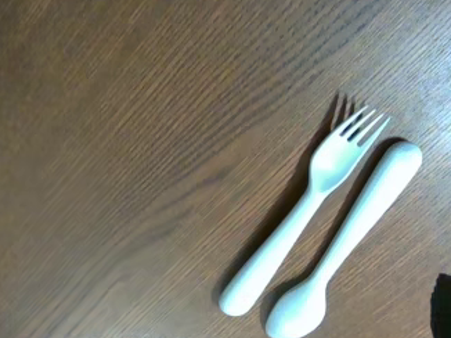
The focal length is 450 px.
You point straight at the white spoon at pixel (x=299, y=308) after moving 2.7 inches to the right and 5.9 inches down.
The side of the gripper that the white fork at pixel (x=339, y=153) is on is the right.
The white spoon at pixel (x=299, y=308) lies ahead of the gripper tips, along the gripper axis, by 5.8 inches.
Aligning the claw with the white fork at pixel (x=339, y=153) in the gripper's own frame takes 3.2 inches to the right and 1.7 inches down.
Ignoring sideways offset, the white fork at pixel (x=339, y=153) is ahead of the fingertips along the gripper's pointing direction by 6.2 inches.
